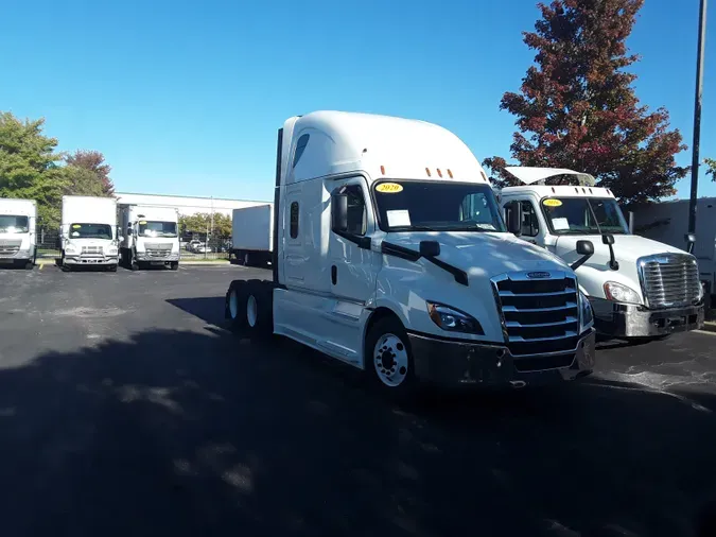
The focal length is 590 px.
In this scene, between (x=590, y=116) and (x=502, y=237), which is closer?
(x=502, y=237)

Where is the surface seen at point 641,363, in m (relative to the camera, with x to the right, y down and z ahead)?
(4.10, 1.38, 8.61)

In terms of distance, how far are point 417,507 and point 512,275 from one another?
2.51 meters

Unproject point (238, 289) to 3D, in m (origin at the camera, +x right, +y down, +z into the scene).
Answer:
(-2.24, 0.39, 11.12)

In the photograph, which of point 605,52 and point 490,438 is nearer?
point 490,438

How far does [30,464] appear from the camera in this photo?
14.9ft

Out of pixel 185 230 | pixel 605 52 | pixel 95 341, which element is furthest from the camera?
pixel 185 230

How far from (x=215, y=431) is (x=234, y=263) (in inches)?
1252

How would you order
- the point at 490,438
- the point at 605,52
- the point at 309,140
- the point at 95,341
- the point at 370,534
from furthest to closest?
the point at 605,52 > the point at 95,341 > the point at 309,140 > the point at 490,438 > the point at 370,534

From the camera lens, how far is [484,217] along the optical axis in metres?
7.15

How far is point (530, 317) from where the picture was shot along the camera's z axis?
571 centimetres

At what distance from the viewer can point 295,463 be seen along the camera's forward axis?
4668 mm

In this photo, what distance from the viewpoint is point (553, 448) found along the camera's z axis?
512 cm

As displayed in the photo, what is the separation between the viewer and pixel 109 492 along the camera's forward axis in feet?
13.4

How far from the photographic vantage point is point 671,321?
8.56 m

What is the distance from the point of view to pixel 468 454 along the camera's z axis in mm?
4941

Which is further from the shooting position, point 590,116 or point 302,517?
point 590,116

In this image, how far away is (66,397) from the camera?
6.32m

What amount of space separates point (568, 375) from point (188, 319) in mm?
8599

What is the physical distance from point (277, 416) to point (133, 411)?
145 cm

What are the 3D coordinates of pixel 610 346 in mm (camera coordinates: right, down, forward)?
(4198, 1296, 9883)

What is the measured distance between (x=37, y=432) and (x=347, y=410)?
2.85 metres

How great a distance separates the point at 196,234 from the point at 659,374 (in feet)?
187
